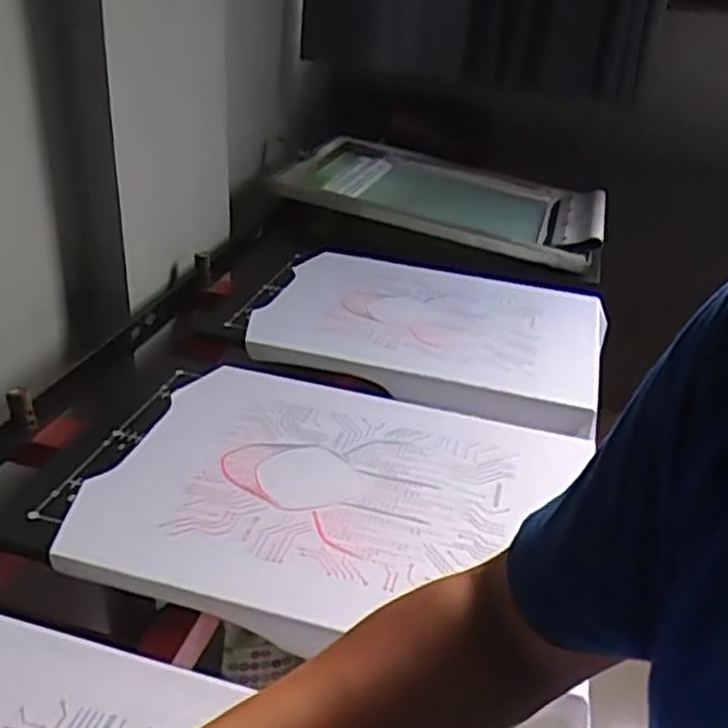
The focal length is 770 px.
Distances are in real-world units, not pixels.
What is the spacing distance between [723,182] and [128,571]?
4.617ft

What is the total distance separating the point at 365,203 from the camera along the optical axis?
1.714 m

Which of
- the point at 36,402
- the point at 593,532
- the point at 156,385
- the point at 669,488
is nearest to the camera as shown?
the point at 669,488

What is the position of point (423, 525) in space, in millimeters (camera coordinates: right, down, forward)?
(65, 177, 847)

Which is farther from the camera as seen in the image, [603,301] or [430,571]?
[603,301]

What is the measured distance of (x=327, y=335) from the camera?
1.219m

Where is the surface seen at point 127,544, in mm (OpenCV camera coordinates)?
(-232, 177, 758)

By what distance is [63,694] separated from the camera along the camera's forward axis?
0.619 metres

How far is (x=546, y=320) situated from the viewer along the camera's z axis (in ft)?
4.424

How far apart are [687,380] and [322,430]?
69.4cm

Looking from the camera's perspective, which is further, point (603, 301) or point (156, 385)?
point (603, 301)

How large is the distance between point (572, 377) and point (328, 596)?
64.0 centimetres

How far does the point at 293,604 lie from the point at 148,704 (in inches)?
6.20

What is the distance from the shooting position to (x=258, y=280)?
1455 mm

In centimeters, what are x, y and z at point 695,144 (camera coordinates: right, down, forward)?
(73.3, -48.5, 170.6)

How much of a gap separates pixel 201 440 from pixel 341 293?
0.508 m

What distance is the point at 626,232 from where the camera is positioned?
1.610m

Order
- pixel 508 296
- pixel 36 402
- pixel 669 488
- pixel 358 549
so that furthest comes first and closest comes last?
pixel 508 296 > pixel 36 402 > pixel 358 549 > pixel 669 488

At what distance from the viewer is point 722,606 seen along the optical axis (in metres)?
0.297

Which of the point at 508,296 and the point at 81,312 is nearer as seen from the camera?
the point at 81,312

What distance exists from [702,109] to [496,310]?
77.3cm

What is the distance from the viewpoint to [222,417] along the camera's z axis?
99.2 centimetres

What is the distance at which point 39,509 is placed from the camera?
810 mm
